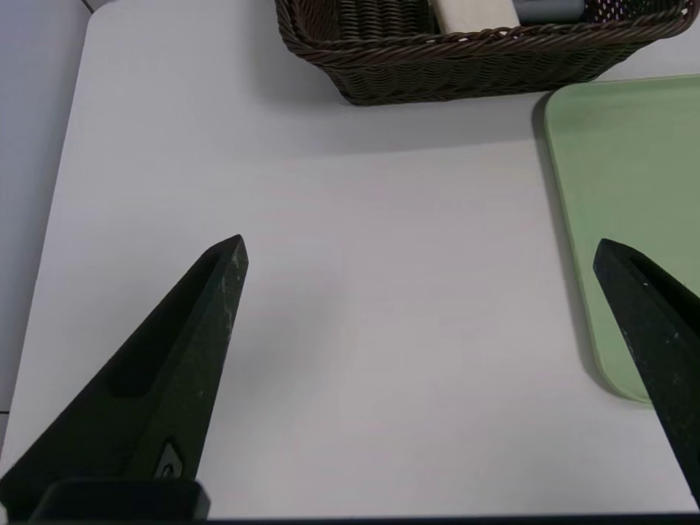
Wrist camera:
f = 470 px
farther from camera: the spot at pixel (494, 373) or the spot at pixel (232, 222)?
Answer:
My answer is the spot at pixel (232, 222).
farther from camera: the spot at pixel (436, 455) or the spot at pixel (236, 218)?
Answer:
My answer is the spot at pixel (236, 218).
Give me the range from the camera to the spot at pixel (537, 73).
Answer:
37.4 centimeters.
